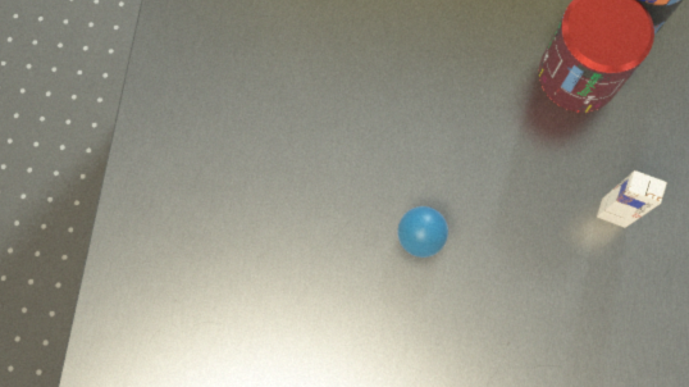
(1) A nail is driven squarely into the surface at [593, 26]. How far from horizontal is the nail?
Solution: 90 degrees.
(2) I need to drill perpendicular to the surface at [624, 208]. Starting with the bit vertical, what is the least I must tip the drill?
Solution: 90 degrees.
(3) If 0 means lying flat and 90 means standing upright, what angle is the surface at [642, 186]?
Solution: 1 degree.
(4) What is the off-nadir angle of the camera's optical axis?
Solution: 13 degrees.
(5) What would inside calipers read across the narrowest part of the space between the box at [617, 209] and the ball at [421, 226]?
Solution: 13.2 cm.
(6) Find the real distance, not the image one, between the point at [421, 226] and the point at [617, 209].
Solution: 16.2 cm.
